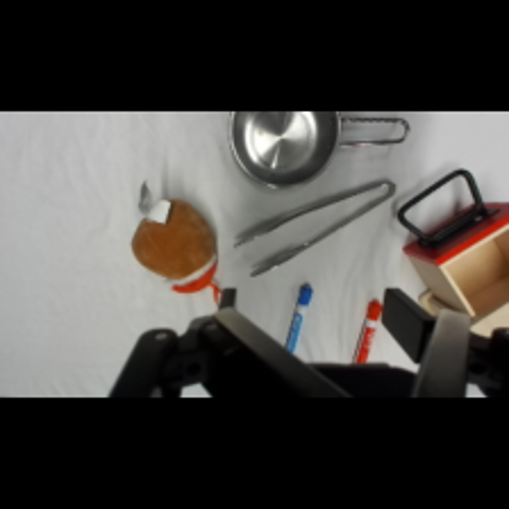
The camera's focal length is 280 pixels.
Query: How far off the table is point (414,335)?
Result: 30.0 centimeters.
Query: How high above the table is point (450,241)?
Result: 4.1 centimeters.
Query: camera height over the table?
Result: 40.6 centimeters.
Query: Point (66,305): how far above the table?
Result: 0.0 centimeters.
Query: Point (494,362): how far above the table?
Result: 31.8 centimeters.
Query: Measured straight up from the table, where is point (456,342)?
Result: 32.6 centimeters.
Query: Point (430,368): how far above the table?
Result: 33.9 centimeters.
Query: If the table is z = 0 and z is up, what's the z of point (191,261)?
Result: 6.4 centimeters.
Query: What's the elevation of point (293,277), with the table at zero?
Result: 0.0 centimeters.
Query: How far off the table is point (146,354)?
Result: 32.5 centimeters.
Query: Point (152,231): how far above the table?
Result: 7.5 centimeters.
